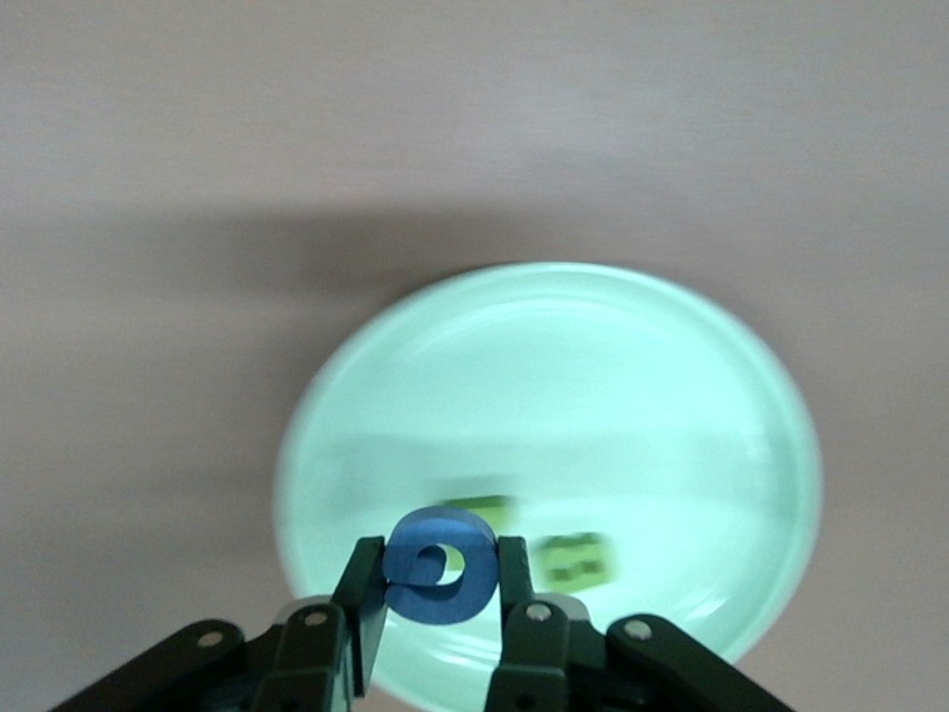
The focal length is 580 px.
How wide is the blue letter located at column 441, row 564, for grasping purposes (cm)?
I'd estimate 3.0 cm.
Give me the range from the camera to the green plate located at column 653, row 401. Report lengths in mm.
Roughly 224 mm from the viewpoint.
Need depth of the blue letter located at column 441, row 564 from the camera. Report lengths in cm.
About 14.8 cm.
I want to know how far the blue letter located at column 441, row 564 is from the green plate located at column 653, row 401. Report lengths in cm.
Around 11.5 cm.
